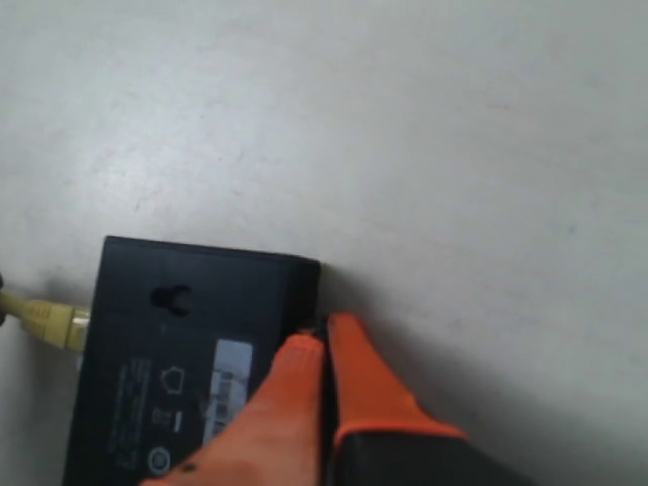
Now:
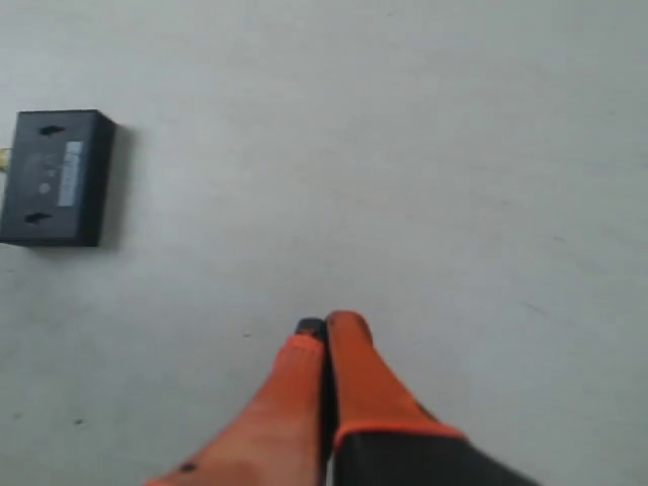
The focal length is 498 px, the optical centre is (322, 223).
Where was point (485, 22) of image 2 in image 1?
out of view
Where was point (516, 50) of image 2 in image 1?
out of view
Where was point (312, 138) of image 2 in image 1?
out of view
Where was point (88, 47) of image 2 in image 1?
[269, 73]
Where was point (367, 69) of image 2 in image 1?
out of view
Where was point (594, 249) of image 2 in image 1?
out of view
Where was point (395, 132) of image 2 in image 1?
out of view
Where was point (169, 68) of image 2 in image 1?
[452, 139]
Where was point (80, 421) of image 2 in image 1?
out of view
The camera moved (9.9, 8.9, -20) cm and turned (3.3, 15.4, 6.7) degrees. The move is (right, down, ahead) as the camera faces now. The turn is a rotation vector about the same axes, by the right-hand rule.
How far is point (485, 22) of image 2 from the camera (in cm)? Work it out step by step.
Match in image 1: out of view, so can't triangulate
Depth by eye ≈ 31.3 cm
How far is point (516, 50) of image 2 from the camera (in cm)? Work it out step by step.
Match in image 1: out of view, so can't triangulate
Depth by eye ≈ 30.8 cm
